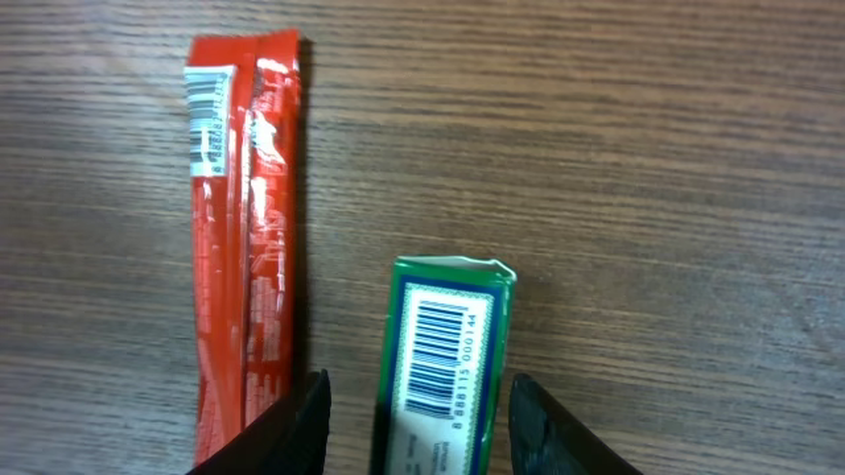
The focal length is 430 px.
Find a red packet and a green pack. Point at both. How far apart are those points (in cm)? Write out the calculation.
Red packet: pixel (242, 70), depth ≈ 12.0 cm
Green pack: pixel (450, 290), depth ≈ 8.6 cm
Gap across the image ≈ 8.1 cm
Depth gap = 12.0 - 8.6 = 3.4 cm
Distance = √(gap across the image² + depth gap²) = √(8.1² + 3.4²) = 8.8 cm
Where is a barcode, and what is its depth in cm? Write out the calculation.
Pixel: (206, 79)
Edge pixels: (209, 67), (209, 174)
Apparent size = 174 - 67 = 107 px
Real size ≈ 3.1 cm
Distance = focal length · real size / apparent size = 430 · 3.1 / 107 = 12.5 cm
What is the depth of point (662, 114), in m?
0.11
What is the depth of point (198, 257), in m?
0.12
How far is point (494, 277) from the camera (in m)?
0.09
